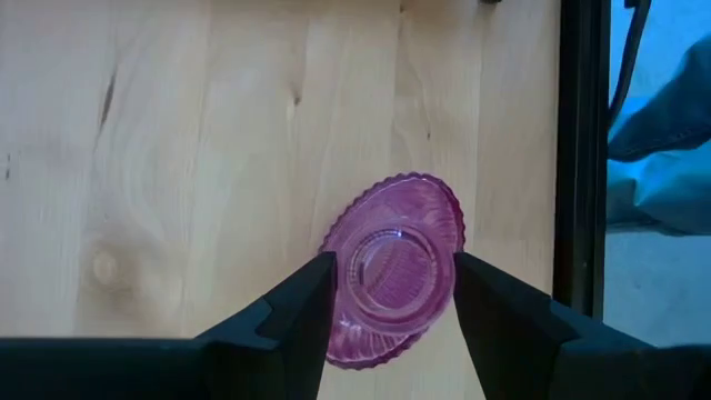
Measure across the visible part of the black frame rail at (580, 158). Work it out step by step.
Physical size ≈ 2.5 cm
Opposite edges: (557, 158), (605, 159)
Size in pixels = √((605 − 557)² + (159 − 158)²) = 48 px
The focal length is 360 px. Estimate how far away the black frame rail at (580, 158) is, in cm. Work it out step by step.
Distance = focal length × physical size / size in pixels = 360 × 2.5 / 48 = 18.8 cm
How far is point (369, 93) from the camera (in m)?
0.181
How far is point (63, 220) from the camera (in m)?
0.160
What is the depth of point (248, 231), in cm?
17.2
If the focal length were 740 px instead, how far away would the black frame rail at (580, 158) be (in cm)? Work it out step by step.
Distance = focal length × physical size / size in pixels = 740 × 2.5 / 48 = 38.5 cm
